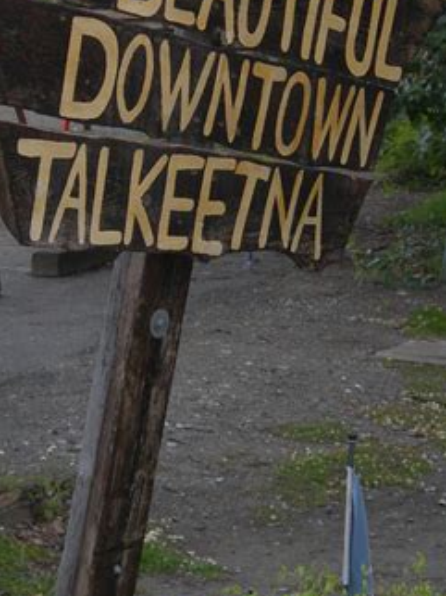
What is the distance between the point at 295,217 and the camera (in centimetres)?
407

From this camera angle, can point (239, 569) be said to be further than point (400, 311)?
No

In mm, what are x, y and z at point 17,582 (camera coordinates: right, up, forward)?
(-711, -982, 5576)

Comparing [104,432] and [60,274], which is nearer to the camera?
[104,432]

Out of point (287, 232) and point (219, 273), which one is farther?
point (219, 273)

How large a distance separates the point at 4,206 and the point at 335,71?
1.13m

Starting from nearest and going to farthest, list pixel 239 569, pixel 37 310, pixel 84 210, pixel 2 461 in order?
pixel 84 210 → pixel 239 569 → pixel 2 461 → pixel 37 310

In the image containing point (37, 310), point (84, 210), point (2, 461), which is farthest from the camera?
point (37, 310)

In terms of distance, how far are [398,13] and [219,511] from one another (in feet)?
10.1

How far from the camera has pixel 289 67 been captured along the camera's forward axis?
3944 mm

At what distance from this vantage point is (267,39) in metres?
3.84

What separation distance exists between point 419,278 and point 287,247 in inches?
327

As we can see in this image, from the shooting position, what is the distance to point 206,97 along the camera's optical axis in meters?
3.72

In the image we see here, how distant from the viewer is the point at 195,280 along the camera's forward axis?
41.6 feet

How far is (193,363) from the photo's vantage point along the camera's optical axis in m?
9.57

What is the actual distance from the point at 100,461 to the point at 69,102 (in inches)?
33.1

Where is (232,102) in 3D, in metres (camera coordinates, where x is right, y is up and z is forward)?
(0.02, 0.47, 3.79)

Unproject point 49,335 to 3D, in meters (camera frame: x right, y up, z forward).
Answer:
(-1.12, -0.24, 10.23)

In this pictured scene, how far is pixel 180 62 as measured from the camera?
143 inches

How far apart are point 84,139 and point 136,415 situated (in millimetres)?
677

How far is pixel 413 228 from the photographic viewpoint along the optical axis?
14.0m

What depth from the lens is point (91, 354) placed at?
964 centimetres

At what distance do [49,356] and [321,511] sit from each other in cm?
321
